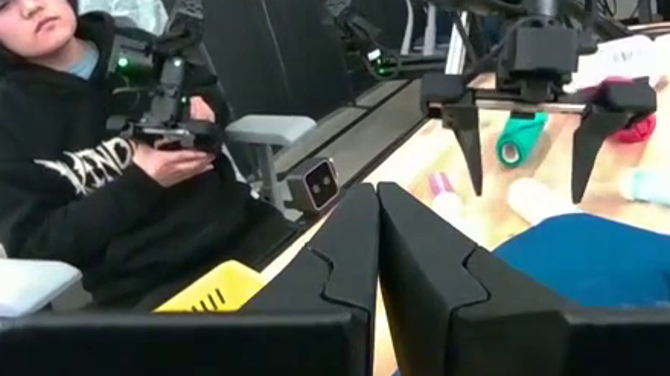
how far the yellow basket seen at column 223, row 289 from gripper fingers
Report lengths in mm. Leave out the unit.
300
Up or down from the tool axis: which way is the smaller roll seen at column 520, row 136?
down
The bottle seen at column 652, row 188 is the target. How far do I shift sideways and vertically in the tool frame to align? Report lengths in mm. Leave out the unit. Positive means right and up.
257, -139
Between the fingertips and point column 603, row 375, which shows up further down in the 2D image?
point column 603, row 375
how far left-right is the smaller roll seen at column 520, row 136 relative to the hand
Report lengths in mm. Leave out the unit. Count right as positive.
179
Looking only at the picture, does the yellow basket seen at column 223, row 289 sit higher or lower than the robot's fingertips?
lower
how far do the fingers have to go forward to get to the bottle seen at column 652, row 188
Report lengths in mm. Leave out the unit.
276
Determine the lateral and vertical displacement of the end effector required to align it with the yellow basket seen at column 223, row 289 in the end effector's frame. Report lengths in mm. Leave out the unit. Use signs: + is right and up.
-97, -191
